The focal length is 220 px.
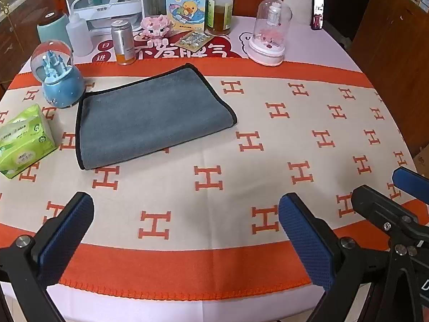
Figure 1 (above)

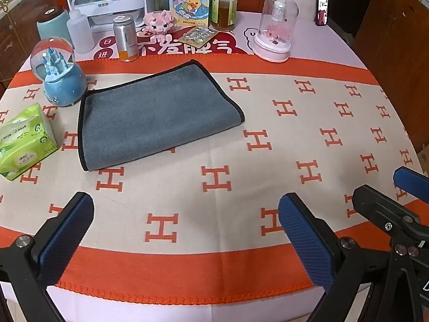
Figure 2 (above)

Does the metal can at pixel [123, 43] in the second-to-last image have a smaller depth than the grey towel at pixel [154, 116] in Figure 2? no
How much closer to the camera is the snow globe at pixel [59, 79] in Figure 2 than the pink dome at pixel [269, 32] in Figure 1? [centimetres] 9.7 centimetres
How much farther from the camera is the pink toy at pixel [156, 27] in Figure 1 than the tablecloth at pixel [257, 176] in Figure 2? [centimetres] 20.7 centimetres
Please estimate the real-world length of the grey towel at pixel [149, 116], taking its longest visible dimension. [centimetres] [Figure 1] ~29.8 centimetres
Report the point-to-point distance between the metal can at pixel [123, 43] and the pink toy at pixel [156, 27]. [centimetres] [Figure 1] ~11.8 centimetres
